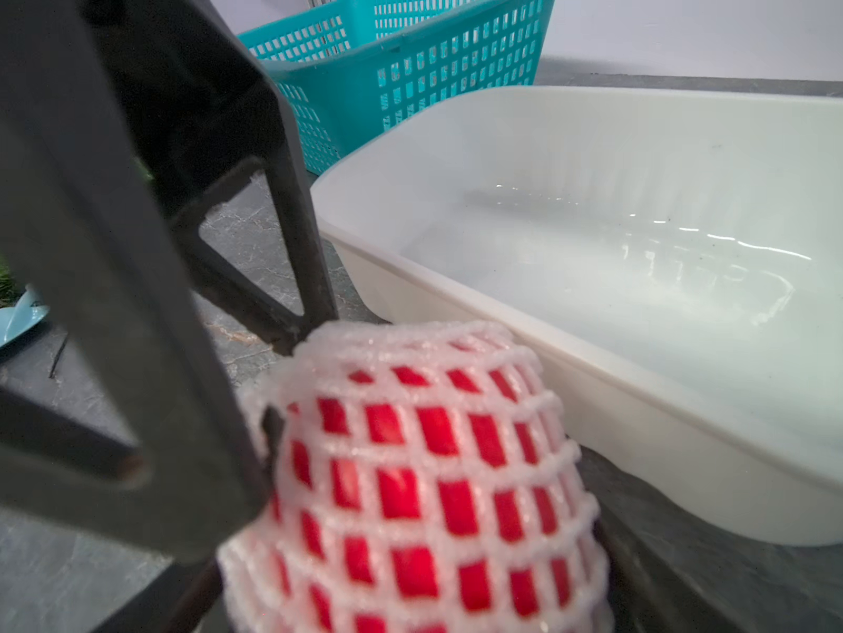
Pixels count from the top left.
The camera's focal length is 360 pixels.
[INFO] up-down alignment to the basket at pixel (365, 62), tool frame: 11 cm up
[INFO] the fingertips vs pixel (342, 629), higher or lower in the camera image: higher
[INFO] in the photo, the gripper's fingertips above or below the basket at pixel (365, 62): below
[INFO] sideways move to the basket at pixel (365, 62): 3 cm to the left
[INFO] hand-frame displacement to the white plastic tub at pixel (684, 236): 14 cm to the right / 4 cm up / 12 cm forward
